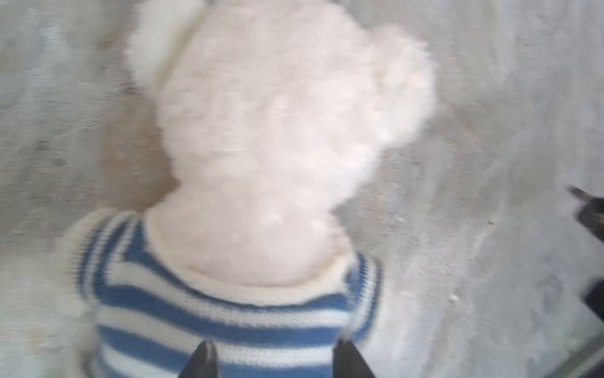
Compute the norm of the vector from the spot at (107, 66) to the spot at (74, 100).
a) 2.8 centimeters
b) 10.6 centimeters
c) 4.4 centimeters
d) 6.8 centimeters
a)
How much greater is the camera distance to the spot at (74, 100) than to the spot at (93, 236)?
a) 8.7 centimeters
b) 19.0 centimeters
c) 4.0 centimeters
c)
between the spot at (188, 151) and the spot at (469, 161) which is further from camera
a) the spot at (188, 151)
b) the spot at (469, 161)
b)
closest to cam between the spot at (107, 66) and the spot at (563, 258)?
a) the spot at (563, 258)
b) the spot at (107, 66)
b)
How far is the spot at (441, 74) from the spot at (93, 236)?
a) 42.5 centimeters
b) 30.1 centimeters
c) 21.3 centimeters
b)
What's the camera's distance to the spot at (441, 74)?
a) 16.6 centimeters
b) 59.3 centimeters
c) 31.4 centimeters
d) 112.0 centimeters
c)
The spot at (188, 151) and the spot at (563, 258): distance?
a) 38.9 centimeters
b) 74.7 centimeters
a)
